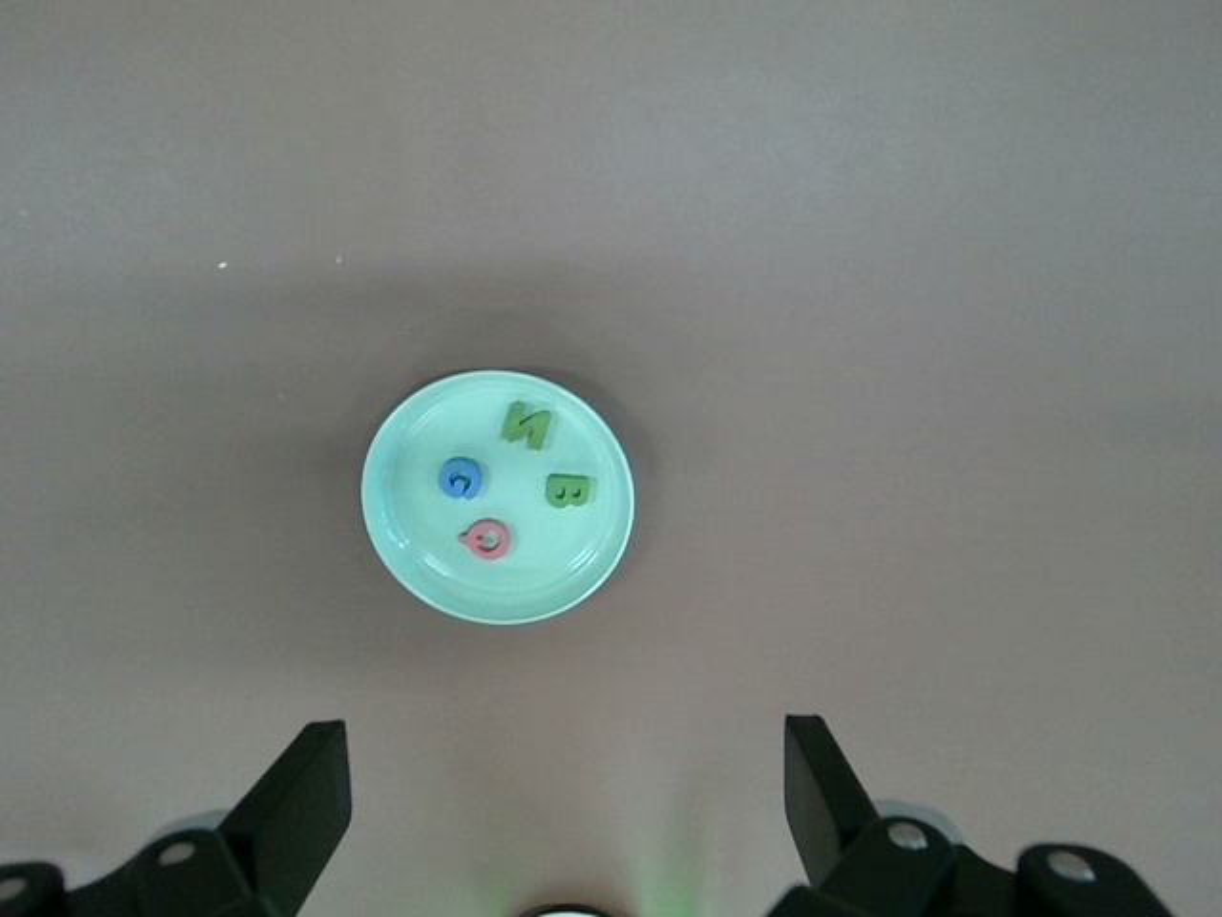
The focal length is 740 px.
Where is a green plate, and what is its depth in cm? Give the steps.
Location: (499, 501)
Opposite edges: (363, 497), (632, 497)
Apparent size = 632 - 363 = 269 px
Actual size ≈ 19.7 cm
Depth = focal length · actual size / apparent size = 740 · 19.7 / 269 = 54.2 cm
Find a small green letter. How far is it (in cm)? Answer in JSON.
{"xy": [520, 425], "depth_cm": 54.1}
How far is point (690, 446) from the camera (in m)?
0.55
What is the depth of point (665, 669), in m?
0.61
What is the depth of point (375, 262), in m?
0.51
